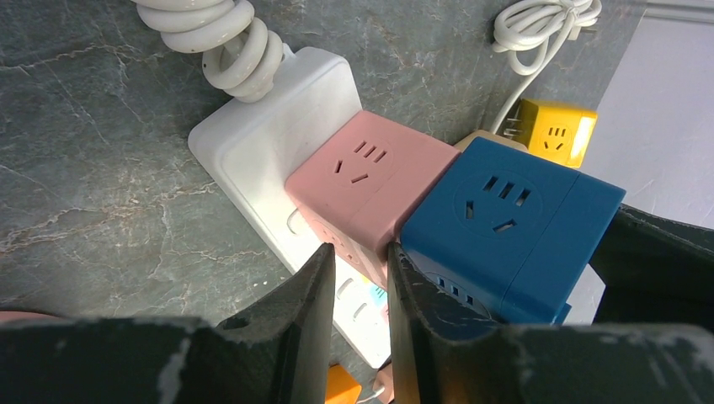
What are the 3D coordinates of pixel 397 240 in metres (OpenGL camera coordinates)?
(0.014, -0.014, -0.143)

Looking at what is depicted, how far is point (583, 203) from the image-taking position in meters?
0.125

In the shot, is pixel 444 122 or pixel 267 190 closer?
pixel 267 190

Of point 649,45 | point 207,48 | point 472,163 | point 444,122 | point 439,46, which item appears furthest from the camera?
point 649,45

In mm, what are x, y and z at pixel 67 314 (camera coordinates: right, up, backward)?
(-126, -47, -154)

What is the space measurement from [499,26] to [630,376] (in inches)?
12.02

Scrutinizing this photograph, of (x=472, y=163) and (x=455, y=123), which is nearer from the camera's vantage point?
(x=472, y=163)

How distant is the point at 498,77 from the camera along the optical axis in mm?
343

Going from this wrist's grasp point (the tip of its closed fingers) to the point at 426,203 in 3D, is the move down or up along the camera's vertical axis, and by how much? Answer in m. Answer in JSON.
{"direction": "up", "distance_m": 0.019}

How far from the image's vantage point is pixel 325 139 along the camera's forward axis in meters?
0.173

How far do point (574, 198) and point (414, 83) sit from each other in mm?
159

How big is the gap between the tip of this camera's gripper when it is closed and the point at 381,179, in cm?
3.0

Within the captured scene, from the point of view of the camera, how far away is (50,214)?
0.134 meters

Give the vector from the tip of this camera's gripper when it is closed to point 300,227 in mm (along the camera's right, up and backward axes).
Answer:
(-30, 6, -37)

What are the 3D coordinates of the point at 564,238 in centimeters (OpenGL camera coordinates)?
(6.6, -1.2, -11.9)

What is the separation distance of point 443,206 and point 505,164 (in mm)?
30

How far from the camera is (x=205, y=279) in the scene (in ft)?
0.653

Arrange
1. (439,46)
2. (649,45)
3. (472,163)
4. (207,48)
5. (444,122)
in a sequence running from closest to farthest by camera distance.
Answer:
(207,48) → (472,163) → (439,46) → (444,122) → (649,45)

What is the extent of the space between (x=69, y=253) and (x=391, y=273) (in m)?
0.130

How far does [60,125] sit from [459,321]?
5.66 inches

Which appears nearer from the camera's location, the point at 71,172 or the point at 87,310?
the point at 71,172

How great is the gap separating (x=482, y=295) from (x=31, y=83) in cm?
16.3

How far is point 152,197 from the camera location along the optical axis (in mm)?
159

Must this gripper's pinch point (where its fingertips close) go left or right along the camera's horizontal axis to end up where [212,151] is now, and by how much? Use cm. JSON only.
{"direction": "left", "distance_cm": 5.6}

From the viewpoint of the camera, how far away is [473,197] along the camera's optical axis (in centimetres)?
13.7

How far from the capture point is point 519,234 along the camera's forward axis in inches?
4.90

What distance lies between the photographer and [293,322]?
0.070 meters
